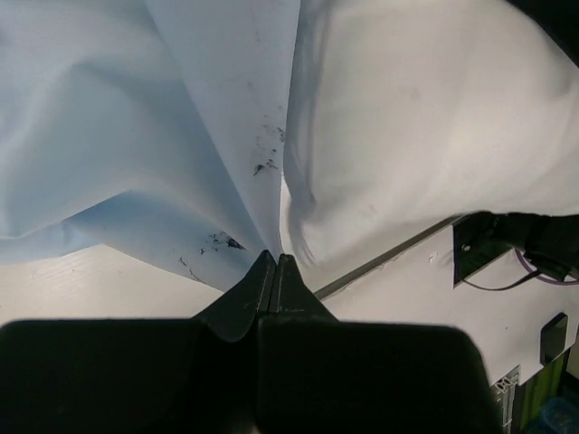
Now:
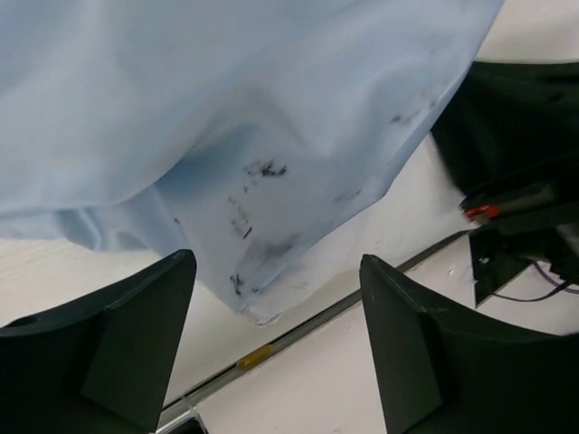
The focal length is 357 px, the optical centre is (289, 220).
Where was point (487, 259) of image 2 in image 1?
[468, 247]
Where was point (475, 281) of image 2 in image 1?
[454, 264]
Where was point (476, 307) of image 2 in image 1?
[452, 289]
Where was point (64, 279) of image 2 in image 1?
[65, 289]
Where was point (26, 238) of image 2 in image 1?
[27, 258]
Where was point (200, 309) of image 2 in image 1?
[189, 304]
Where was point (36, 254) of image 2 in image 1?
[38, 270]
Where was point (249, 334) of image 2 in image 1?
hidden
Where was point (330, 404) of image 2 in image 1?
hidden
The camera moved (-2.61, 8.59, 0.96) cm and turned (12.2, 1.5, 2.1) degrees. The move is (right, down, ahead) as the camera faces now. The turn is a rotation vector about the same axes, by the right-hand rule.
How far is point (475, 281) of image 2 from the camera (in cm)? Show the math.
Same point in image 1: (454, 264)
Lens distortion: small
Without the rotation = (454, 264) rotated by (-12.2, -1.5, -2.1) degrees = (453, 337)
Parallax in y = 337 - 281 = 56 px
Pixels from centre = 337 - 220 = 117 px
Depth = (focal length · move down - pixels from centre · move ahead) / parallax = (357 · 8.59 - 117 · 0.96) / 56 = (3066.63 - 112.32) / 56 = 2954.31 / 56 = 52.8 cm
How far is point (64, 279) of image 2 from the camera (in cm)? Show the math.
Same point in image 1: (65, 289)
Lens distortion: small
Without the rotation = (65, 289) rotated by (-12.2, -1.5, -2.1) degrees = (39, 384)
Parallax in y = 384 - 279 = 105 px
Pixels from centre = 384 - 220 = 164 px
Depth = (focal length · move down - pixels from centre · move ahead) / parallax = (357 · 8.59 - 164 · 0.96) / 105 = (3066.63 - 157.44) / 105 = 2909.19 / 105 = 27.7 cm
